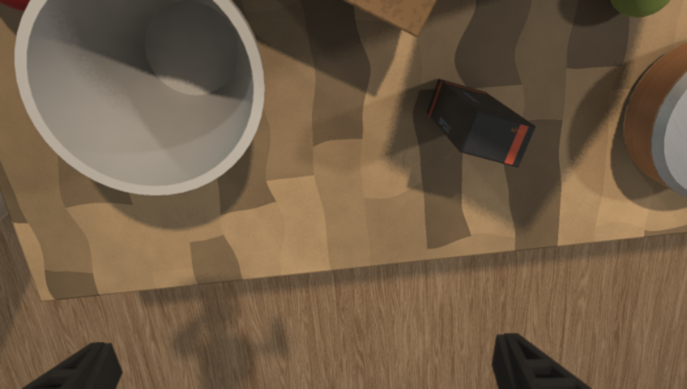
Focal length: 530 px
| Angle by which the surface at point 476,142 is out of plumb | 90° |
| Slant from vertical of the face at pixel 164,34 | 90° |
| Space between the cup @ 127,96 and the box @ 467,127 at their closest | 3 inches |
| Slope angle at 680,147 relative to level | 0° |
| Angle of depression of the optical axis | 67° |
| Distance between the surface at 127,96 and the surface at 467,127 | 6 inches |
